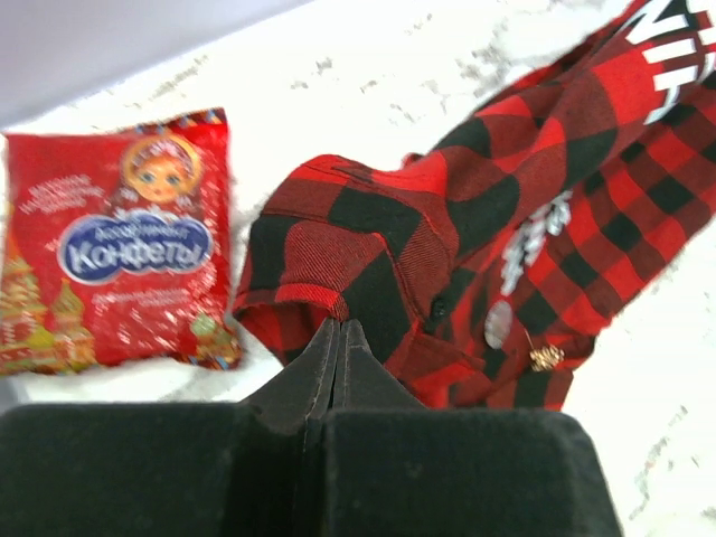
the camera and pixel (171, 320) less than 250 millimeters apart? No.
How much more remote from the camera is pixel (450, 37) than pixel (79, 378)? 130 millimeters.
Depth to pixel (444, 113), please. 496 millimeters.
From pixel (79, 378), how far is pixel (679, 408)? 580 millimeters.
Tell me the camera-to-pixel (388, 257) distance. 165 millimeters.
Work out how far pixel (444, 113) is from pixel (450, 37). 107 millimeters.
